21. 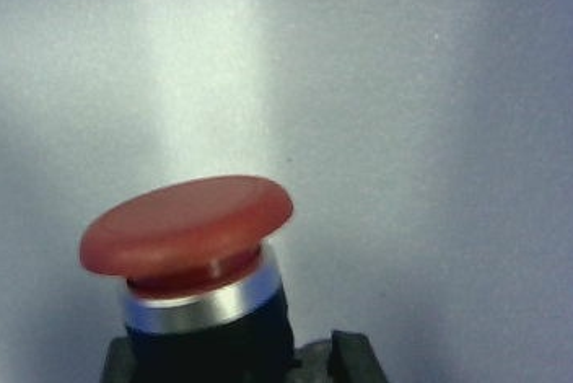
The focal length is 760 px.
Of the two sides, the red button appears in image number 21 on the left.
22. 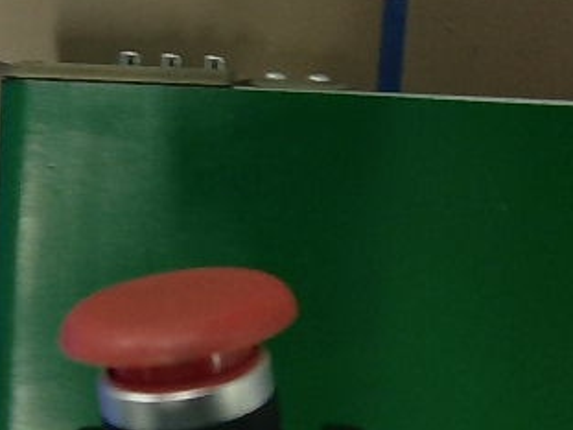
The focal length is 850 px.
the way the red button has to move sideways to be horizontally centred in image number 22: right.
